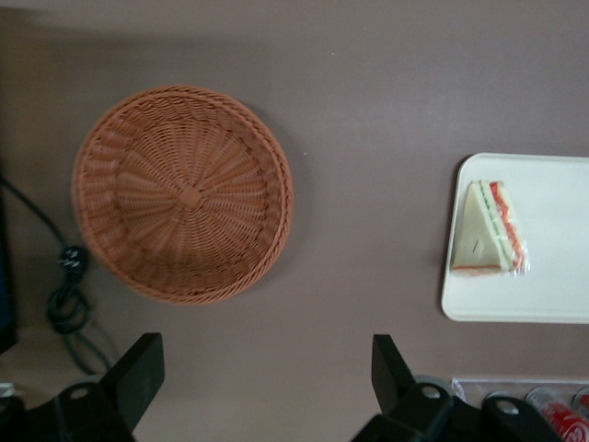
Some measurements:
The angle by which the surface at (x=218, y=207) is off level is 0°.
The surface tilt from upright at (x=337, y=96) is 90°.
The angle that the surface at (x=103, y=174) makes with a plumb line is 37°.
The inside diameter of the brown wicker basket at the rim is 27 cm.
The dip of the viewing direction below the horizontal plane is 79°.
